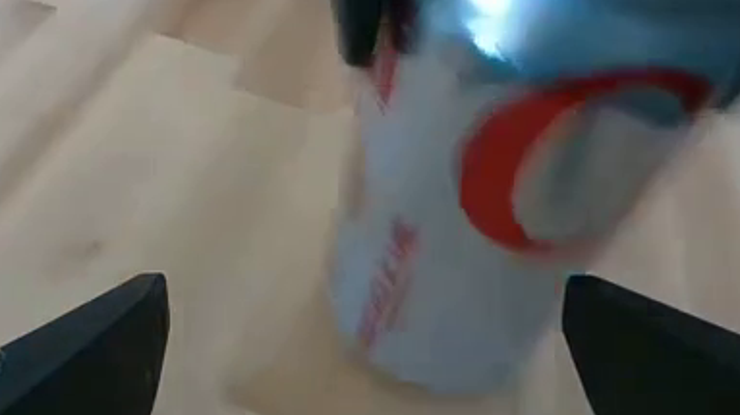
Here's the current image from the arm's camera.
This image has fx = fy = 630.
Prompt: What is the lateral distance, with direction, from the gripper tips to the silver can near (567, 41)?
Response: right 2.7 centimetres

